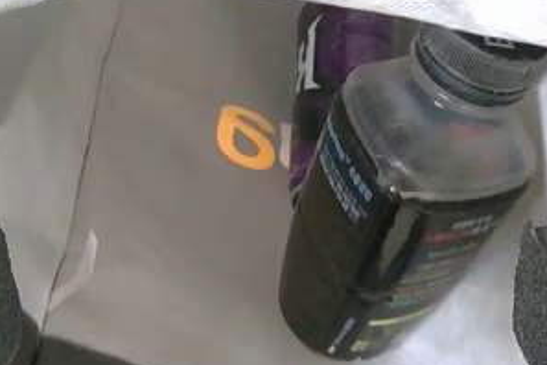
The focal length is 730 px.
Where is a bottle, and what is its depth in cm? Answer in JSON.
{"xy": [400, 220], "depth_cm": 24.3}
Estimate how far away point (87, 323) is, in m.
0.238
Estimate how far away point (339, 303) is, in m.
0.289
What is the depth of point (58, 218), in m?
0.244
